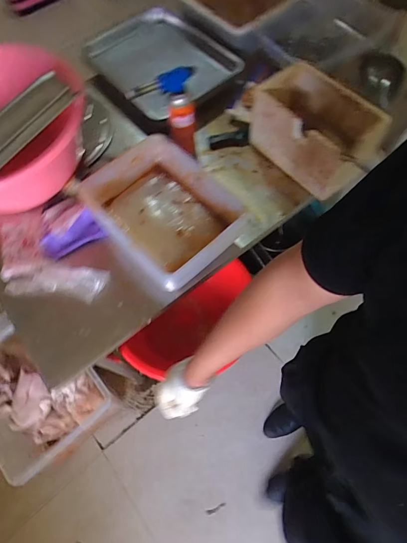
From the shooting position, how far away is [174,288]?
0.704 m

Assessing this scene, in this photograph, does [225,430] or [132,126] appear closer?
[132,126]

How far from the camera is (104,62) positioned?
1.205 metres

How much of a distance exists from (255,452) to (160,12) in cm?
175.6

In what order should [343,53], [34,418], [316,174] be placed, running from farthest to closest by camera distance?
[34,418], [343,53], [316,174]

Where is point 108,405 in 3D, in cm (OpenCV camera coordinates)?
(-34.6, 48.7, 122.0)

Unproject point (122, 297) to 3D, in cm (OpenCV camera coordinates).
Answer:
(-18.9, 6.0, 78.8)

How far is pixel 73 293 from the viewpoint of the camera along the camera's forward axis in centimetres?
78.8

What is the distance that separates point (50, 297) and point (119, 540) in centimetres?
108.9

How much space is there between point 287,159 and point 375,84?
0.338m

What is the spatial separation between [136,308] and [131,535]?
106.0 centimetres

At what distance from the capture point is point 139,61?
3.990 feet

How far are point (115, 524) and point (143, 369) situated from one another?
702 millimetres

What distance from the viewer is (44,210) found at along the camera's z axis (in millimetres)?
911

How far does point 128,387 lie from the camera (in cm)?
151.2

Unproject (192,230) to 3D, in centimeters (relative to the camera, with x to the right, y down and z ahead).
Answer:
(-2.5, -9.6, 78.9)

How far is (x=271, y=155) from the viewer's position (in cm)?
93.0

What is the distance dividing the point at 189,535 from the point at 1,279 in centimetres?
118.0

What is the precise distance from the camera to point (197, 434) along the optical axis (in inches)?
56.25

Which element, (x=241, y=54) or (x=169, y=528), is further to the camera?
(x=169, y=528)

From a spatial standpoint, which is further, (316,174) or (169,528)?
(169,528)

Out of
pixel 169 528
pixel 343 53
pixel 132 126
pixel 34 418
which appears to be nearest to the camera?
pixel 343 53

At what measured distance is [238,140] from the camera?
3.244ft
